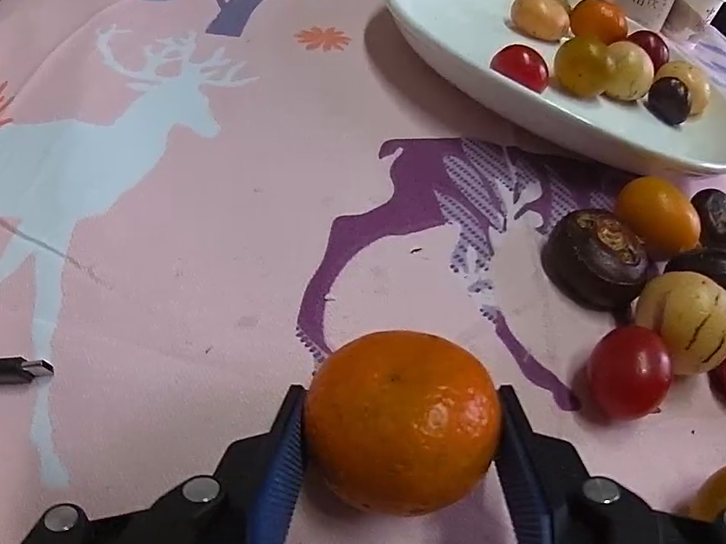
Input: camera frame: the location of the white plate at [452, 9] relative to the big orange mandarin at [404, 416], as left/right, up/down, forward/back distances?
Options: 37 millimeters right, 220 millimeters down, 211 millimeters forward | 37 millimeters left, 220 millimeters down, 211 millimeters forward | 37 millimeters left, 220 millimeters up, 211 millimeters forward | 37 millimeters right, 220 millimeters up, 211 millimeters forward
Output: 37 millimeters right, 220 millimeters up, 211 millimeters forward
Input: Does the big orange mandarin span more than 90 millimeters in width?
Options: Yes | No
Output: No
